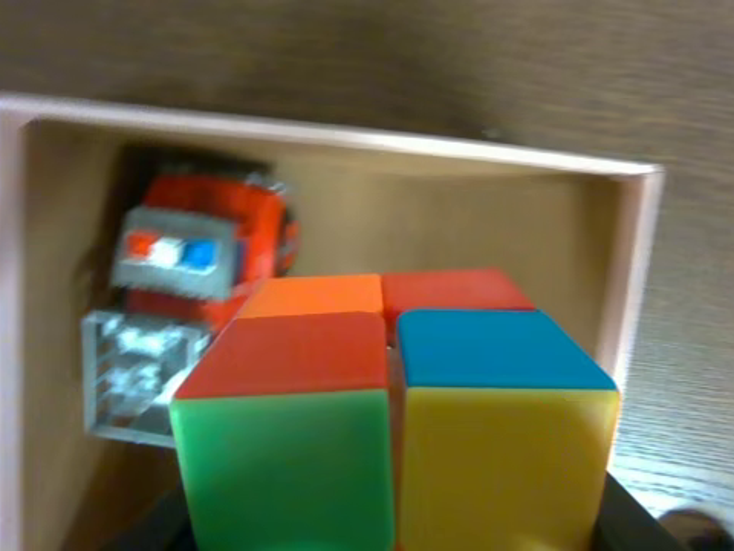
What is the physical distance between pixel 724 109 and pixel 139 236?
265 millimetres

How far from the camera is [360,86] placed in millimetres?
234

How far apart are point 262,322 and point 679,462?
266 mm

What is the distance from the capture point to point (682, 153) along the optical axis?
0.235 m

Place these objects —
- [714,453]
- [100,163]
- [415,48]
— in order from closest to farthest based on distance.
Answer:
[100,163] → [415,48] → [714,453]

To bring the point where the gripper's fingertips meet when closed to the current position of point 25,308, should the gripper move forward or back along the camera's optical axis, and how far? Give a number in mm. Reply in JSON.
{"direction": "forward", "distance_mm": 59}

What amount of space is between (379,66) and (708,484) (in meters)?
0.273

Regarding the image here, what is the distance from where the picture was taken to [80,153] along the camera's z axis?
17.5 cm

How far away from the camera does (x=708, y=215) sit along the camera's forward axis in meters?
0.238

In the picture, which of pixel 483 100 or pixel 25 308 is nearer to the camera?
pixel 25 308

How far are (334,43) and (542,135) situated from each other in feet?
0.354

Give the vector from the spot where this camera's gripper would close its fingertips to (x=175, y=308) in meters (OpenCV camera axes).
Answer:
(-0.071, -0.023, 0.084)

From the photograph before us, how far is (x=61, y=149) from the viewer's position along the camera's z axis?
0.165 metres

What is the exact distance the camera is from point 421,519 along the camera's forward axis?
67 millimetres

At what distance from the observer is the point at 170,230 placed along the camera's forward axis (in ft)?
0.576

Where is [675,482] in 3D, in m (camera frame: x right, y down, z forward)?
(0.045, 0.030, 0.070)

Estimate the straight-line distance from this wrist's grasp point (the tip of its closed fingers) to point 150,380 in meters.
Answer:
0.107

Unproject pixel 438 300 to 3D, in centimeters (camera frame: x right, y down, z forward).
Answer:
(1.3, 0.4, 8.8)

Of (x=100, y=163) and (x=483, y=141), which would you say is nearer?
(x=100, y=163)

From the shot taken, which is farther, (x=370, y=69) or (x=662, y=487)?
(x=370, y=69)

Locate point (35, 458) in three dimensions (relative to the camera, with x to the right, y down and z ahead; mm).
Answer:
(-109, 60, 166)

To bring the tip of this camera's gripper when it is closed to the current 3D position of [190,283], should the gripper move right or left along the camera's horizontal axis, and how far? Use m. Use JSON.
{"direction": "left", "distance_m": 0.064}

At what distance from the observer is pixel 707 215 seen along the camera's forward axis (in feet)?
0.781

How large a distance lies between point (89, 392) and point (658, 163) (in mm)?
262

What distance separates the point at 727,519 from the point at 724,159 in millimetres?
233

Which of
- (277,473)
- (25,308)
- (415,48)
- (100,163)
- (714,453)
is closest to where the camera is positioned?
(277,473)

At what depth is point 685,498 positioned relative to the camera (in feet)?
0.219
